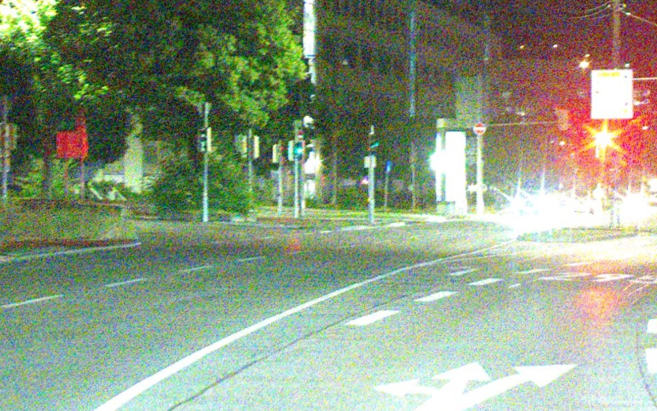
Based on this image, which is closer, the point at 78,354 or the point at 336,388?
the point at 336,388

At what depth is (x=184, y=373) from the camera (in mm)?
19056

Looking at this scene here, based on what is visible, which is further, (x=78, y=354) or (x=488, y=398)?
(x=78, y=354)

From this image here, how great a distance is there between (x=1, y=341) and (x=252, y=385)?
4543 mm

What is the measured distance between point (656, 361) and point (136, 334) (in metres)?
5.47

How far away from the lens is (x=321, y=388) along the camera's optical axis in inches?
704

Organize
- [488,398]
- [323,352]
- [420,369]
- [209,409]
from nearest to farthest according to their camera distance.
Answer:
[209,409]
[488,398]
[420,369]
[323,352]

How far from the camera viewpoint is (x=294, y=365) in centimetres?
2020

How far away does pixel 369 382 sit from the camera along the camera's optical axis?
61.0 feet

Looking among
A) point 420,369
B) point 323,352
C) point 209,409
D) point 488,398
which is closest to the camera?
point 209,409

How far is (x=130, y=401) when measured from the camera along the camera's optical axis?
16309mm

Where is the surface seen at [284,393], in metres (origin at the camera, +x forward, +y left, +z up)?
(17.40, 0.33, -1.40)

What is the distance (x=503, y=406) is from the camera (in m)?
16.6

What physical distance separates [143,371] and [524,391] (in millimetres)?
3253

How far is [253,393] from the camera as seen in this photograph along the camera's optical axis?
17345 mm

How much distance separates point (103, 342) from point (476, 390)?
5.64 meters

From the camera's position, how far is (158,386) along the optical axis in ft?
58.1

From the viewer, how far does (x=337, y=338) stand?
23.7m

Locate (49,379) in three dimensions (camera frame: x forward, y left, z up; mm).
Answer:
(18061, 2172, -1346)

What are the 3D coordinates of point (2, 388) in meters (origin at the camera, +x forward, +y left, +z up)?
(17.14, 2.42, -1.35)

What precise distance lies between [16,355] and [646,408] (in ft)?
20.1

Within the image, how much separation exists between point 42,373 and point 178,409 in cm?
304
